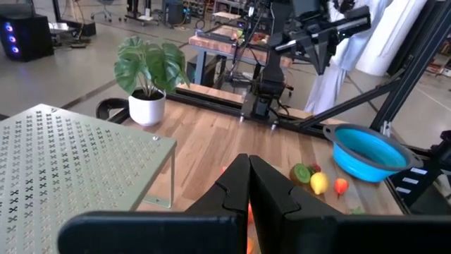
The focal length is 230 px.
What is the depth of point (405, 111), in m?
3.342
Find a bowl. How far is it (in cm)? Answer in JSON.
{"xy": [384, 157], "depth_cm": 64.5}
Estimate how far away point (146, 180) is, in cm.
27.3
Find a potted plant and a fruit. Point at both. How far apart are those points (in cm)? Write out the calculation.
Potted plant: at (149, 66), depth: about 49.8 cm
Fruit: at (318, 180), depth: about 51.7 cm
Difference in the image plane: about 45.5 cm
Depth difference = 51.7 - 49.8 = 1.9 cm
Distance = sqrt(difference in the image plane^2 + depth difference^2) = sqrt(45.5^2 + 1.9^2) = 45.5 cm
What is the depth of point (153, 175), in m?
0.285
